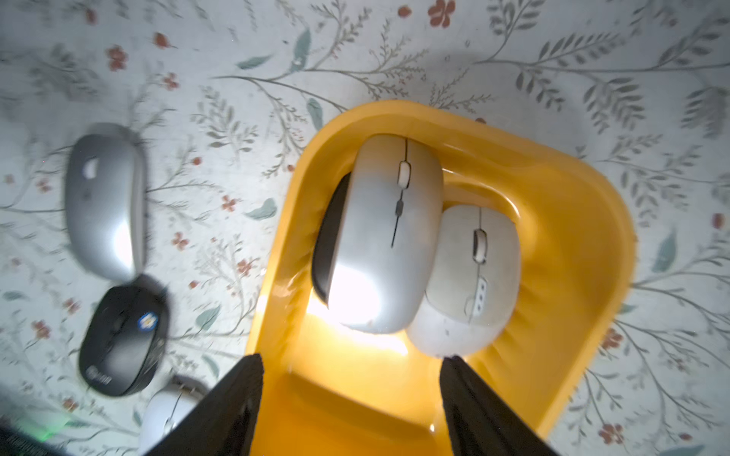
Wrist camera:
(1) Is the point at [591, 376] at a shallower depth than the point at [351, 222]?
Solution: Nope
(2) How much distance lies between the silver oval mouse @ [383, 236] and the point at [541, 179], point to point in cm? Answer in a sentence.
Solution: I get 9 centimeters.
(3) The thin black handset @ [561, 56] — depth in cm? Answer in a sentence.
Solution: I can't spot any thin black handset.
